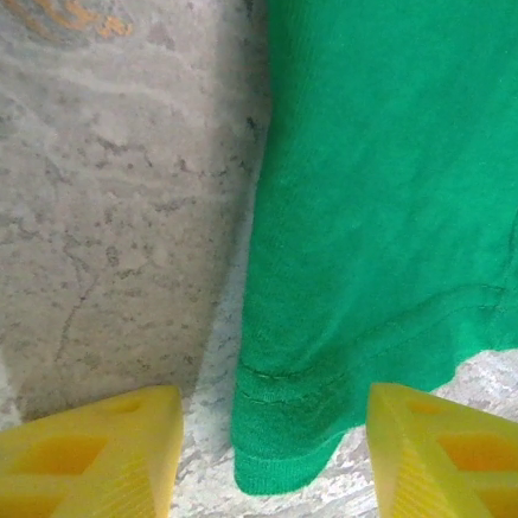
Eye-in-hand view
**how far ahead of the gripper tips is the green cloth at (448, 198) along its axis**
around 3.2 centimeters

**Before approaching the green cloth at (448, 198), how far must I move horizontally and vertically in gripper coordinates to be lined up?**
right: 4.0 centimeters, then up: 3.3 centimeters

